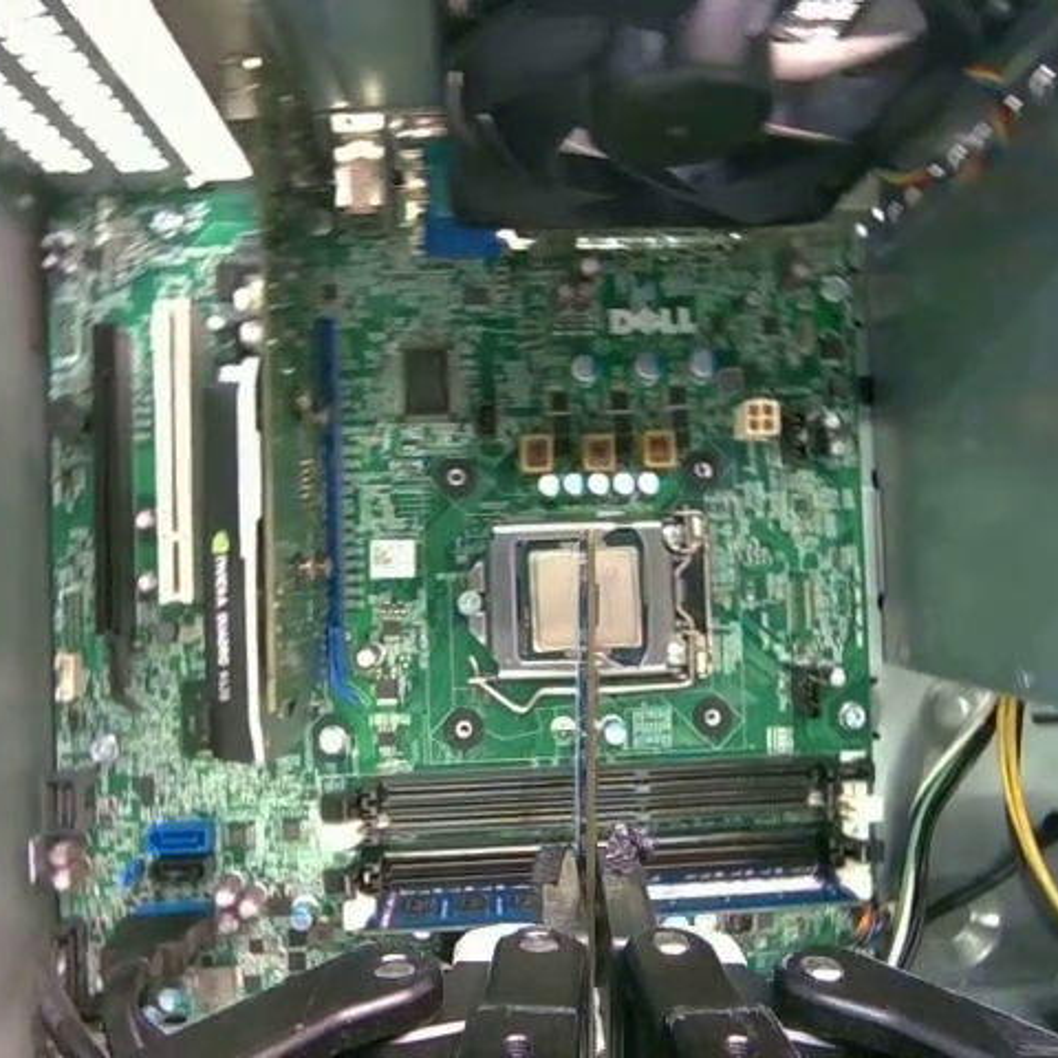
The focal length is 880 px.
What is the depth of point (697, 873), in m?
0.254
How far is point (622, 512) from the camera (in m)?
0.264
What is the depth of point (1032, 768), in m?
0.282
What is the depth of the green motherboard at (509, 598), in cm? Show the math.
True span: about 24.4 cm
Endpoints: (55, 592), (866, 604)
Span in pixels = sqrt((866 - 55)^2 + (604 - 592)^2) = 811 px
Depth = focal length * true span / span in pixels = 880 * 24.4 / 811 = 26.5 cm
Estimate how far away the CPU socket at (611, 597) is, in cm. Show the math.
True span: about 6.8 cm
Endpoints: (482, 605), (707, 592)
Span in pixels = sqrt((707 - 482)^2 + (605 - 592)^2) = 225 px
Depth = focal length * true span / span in pixels = 880 * 6.8 / 225 = 26.6 cm
